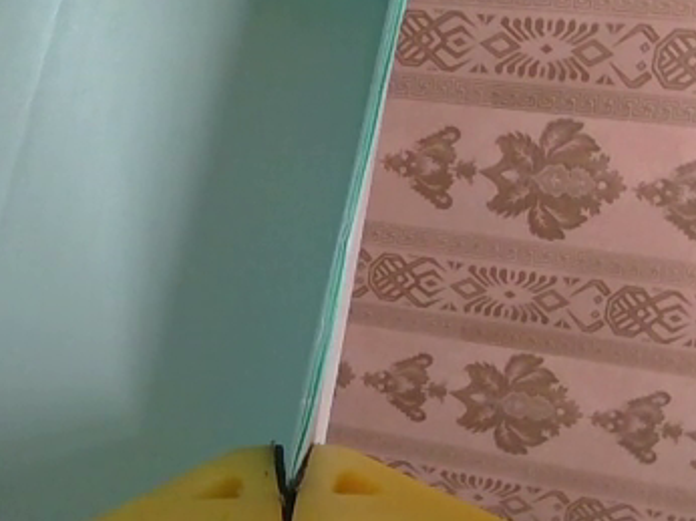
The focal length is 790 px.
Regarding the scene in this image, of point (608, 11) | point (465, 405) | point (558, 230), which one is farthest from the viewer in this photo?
point (465, 405)

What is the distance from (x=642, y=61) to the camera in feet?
1.350

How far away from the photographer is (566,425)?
1.624 feet

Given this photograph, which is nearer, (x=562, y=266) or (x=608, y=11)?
(x=608, y=11)

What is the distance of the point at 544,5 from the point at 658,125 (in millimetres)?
87

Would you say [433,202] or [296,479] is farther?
[433,202]

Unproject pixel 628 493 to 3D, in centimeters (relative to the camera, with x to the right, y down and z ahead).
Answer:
(16.8, 13.9, 50.5)

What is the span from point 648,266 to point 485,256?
0.286ft

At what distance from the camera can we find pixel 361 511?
76 mm

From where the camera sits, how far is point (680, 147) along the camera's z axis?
0.425 m

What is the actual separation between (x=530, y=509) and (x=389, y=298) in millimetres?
164

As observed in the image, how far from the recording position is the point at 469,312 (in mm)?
478

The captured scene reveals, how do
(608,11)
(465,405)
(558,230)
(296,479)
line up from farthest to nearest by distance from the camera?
(465,405) > (558,230) > (608,11) > (296,479)

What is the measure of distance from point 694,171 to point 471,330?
15.1 cm

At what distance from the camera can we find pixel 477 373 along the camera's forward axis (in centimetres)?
49.2

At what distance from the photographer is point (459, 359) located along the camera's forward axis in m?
0.491

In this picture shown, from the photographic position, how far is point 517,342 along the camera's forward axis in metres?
0.480

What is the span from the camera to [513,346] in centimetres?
48.2

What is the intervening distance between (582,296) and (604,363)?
0.043 m

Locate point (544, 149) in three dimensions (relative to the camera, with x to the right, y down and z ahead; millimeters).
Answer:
(106, -61, 436)

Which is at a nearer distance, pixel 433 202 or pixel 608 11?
pixel 608 11

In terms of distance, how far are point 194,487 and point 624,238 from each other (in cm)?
40.4

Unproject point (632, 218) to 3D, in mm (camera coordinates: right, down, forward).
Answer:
(154, -24, 442)
